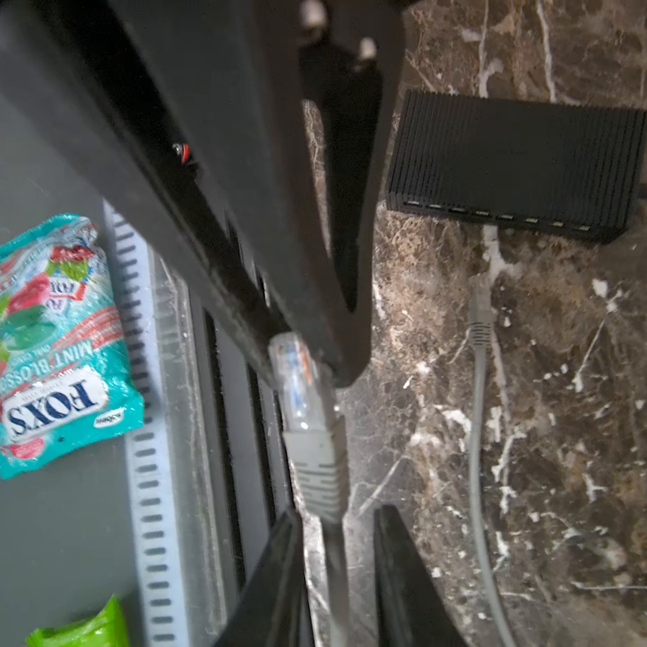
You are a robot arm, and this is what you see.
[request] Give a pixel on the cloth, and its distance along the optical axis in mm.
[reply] I can't see the cloth here.
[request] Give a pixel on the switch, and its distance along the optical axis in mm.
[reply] x=516, y=162, 216 millimeters
